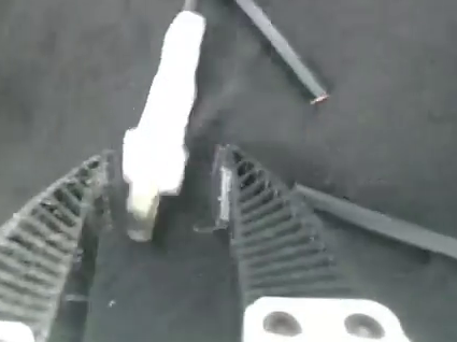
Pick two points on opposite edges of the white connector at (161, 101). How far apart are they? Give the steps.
Real size ≈ 6.2 cm
Edge pixels: (143, 239), (173, 19)
Size in pixels = √((173 - 143)² + (239 - 19)²) = 222 px
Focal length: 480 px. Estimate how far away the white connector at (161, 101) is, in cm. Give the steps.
Depth = focal length × real size / size in pixels = 480 × 6.2 / 222 = 13.4 cm
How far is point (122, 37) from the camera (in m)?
0.139
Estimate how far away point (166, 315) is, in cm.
13.6
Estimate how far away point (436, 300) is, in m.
0.133
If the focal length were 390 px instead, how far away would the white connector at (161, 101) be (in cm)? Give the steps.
Depth = focal length × real size / size in pixels = 390 × 6.2 / 222 = 10.9 cm
